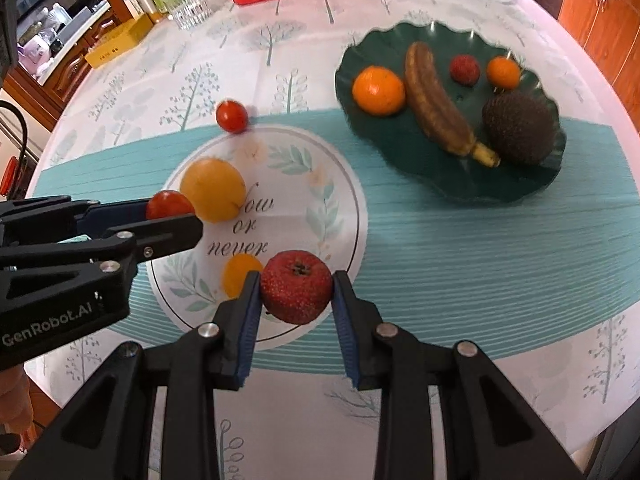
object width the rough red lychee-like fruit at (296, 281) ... 3.0 cm
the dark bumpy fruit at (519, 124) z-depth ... 14.9 cm
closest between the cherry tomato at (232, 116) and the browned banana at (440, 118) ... the browned banana
